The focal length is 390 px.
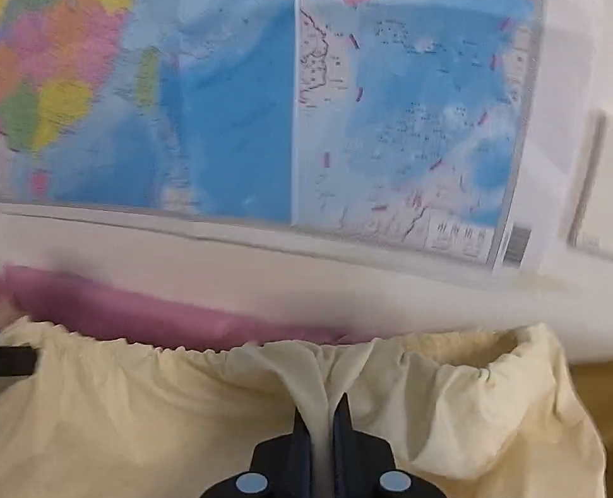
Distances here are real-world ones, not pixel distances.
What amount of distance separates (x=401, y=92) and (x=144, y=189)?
194mm

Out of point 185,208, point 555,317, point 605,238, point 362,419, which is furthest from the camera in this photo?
point 185,208

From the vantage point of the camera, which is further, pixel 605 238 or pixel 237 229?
pixel 237 229

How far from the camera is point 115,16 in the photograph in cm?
21.0

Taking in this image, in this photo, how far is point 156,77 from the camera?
22.6cm

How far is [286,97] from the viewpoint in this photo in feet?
0.688

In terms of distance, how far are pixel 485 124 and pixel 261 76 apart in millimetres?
125

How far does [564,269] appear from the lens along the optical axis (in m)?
0.194

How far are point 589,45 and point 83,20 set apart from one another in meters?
0.319

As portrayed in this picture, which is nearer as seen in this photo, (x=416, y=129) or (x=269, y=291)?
(x=416, y=129)

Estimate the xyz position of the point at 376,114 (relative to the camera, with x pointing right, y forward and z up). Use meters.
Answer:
(0.037, 0.200, 0.074)

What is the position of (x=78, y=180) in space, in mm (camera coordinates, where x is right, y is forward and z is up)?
(-196, 291, 66)

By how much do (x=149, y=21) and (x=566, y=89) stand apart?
0.800ft

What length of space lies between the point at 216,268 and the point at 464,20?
23.2cm

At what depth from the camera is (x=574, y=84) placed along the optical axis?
148mm

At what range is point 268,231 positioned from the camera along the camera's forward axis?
10.11 inches

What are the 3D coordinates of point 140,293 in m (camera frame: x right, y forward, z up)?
(-0.151, 0.327, -0.037)

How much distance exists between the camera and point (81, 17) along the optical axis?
21.5 cm

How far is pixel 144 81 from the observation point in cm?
22.9

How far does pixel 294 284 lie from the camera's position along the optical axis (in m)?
0.271

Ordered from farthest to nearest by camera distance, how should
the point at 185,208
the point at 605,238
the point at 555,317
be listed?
the point at 185,208 → the point at 555,317 → the point at 605,238

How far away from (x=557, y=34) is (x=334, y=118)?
0.131 meters
